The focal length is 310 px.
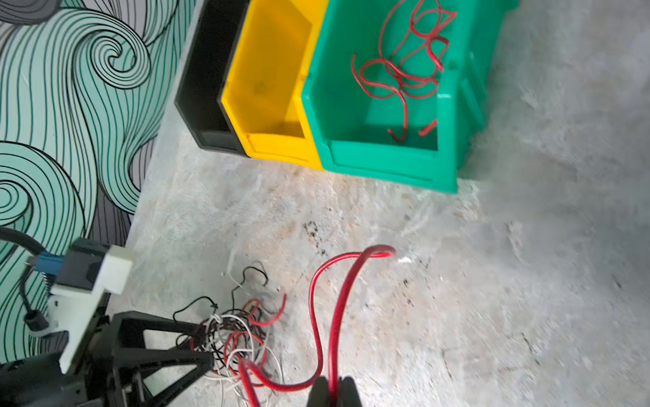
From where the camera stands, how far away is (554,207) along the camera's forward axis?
19.0 cm

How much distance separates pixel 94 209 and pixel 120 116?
0.603 ft

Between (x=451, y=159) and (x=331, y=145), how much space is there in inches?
4.01

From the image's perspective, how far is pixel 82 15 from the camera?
1.886 ft

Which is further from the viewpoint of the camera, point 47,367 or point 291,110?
point 291,110

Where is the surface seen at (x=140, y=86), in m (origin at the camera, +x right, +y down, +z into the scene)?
(-0.381, -0.226, 0.656)

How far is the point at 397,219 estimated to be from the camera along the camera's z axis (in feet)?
0.843

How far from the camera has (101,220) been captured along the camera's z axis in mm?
637

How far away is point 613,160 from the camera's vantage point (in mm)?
177

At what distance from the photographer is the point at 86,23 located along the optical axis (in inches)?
22.83

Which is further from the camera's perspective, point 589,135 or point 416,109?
point 416,109

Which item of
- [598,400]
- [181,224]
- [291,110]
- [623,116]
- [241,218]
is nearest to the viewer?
[598,400]

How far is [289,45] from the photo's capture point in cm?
36.0

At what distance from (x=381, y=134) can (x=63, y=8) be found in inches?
24.67

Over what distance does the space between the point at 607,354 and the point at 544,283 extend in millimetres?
44

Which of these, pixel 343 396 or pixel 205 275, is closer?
pixel 343 396

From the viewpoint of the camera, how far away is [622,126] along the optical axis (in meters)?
0.178

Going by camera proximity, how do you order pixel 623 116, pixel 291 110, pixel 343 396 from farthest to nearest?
pixel 291 110 → pixel 623 116 → pixel 343 396

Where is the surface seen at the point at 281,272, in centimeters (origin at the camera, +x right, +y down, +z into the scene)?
(-4.6, 7.0, 33.0)

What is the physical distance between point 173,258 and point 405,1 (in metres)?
0.449

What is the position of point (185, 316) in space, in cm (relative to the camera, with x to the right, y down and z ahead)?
(-19.5, 15.0, 42.9)

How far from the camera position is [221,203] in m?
0.433
